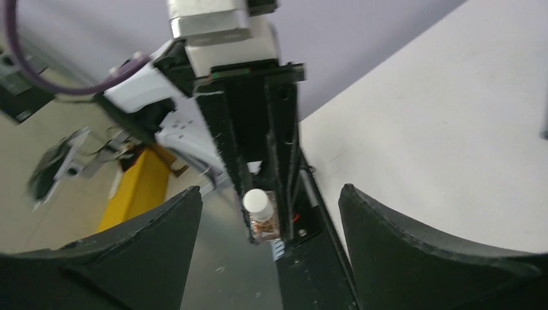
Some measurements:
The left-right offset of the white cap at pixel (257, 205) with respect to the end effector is 0.4in left.
